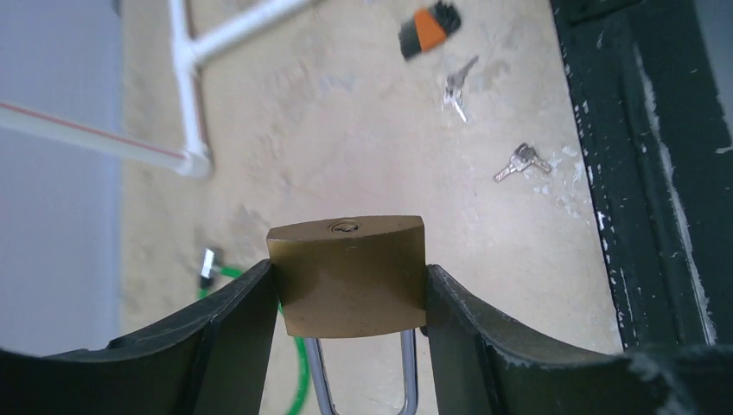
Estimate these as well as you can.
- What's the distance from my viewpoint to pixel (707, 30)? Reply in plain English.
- Pixel (707, 30) lies at roughly 33.6 cm from the camera.
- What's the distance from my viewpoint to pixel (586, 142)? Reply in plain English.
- Pixel (586, 142) lies at roughly 36.8 cm from the camera.
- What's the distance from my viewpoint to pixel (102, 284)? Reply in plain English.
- Pixel (102, 284) lies at roughly 62.5 cm from the camera.
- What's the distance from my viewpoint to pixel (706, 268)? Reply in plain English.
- Pixel (706, 268) lies at roughly 31.6 cm from the camera.
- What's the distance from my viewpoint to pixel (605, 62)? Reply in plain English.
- Pixel (605, 62) lies at roughly 36.8 cm from the camera.
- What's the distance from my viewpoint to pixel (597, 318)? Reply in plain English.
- Pixel (597, 318) lies at roughly 35.0 cm from the camera.
